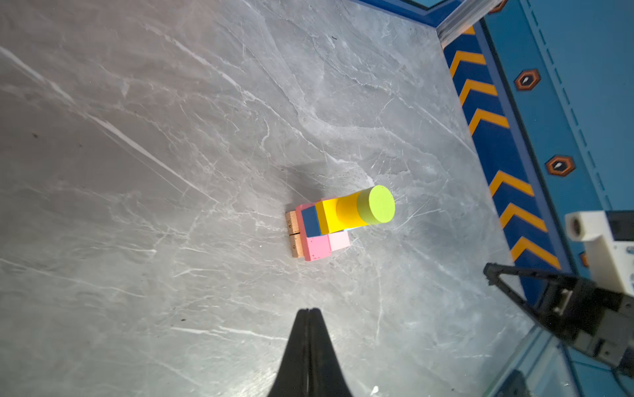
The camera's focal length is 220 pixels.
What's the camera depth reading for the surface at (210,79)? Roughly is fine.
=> 266 millimetres.
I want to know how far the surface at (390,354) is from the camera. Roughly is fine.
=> 304 millimetres.
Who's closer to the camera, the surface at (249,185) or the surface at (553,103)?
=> The surface at (249,185).
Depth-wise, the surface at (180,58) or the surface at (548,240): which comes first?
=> The surface at (180,58).
